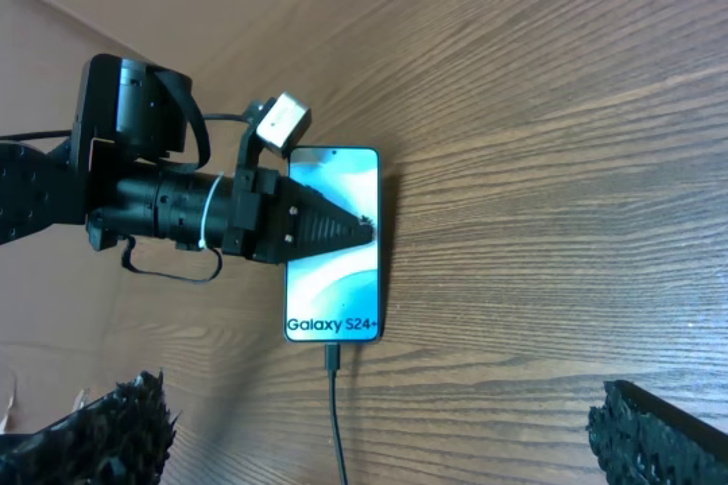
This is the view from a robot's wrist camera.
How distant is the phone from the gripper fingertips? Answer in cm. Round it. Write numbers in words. Twenty-six centimetres
